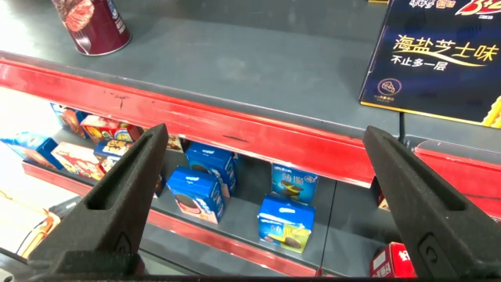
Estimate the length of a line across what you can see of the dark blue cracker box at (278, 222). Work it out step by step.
Physical span ≈ 9.9 cm
Endpoints: (258, 216), (310, 231)
Apparent span = √((310 − 258)² + (231 − 216)²) = 54 px
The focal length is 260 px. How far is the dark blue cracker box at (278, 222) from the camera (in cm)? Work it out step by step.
Depth = focal length × physical span / apparent span = 260 × 9.9 / 54 = 47.7 cm
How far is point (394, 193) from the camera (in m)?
0.095
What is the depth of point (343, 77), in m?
0.262
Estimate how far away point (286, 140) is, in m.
0.234
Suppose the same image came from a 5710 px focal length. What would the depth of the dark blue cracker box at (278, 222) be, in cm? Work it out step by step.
Depth = focal length × physical span / apparent span = 5710 × 9.9 / 54 = 1046.8 cm
